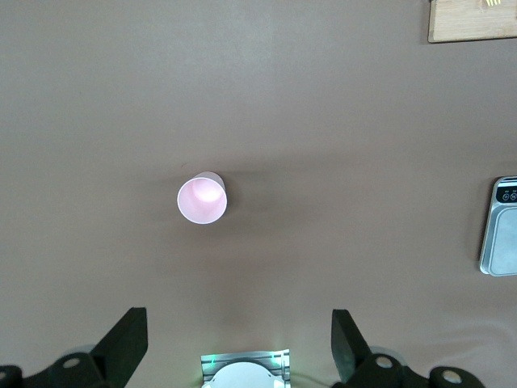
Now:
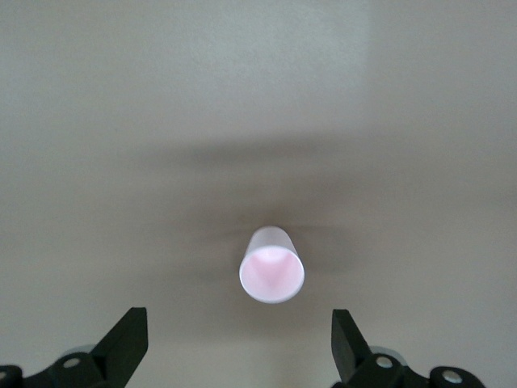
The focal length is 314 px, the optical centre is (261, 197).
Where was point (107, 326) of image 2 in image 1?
[78, 260]
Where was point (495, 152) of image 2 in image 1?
[377, 111]
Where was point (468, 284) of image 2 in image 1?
[368, 220]
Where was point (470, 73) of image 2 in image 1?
[351, 49]
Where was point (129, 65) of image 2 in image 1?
[90, 41]
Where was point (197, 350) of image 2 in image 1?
[154, 281]
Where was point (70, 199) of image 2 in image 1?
[45, 150]
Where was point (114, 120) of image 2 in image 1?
[79, 86]
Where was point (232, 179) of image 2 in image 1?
[175, 133]
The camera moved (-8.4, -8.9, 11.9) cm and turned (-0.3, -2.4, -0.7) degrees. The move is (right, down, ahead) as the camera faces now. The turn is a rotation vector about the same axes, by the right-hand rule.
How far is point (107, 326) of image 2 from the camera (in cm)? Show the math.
Match in image 1: (78, 260)
Lens distortion: small
With the camera's turn undone = (78, 260) rotated by (0.3, 2.4, 0.7) degrees = (95, 255)
Parallax in y = 255 - 326 = -71 px
Pixels from centre = 255 - 197 = 58 px
Depth = (focal length · move down - pixels from centre · move ahead) / parallax = (314 · (-8.9) - 58 · 11.9) / (-71) = (-2794.6 - 690.2) / (-71) = -3484.8 / (-71) = 49.1 cm
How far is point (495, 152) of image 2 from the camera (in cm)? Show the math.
Match in image 1: (377, 111)
Lens distortion: small
With the camera's turn undone = (377, 111) rotated by (0.3, 2.4, 0.7) degrees = (393, 109)
Parallax in x = 393 - 495 = -102 px
Pixels from centre = 393 - 261 = 132 px
Depth = (focal length · move right - pixels from centre · move ahead) / parallax = (314 · (-8.4) - 132 · 11.9) / (-102) = (-2637.6 - 1570.8) / (-102) = -4208.4 / (-102) = 41.3 cm
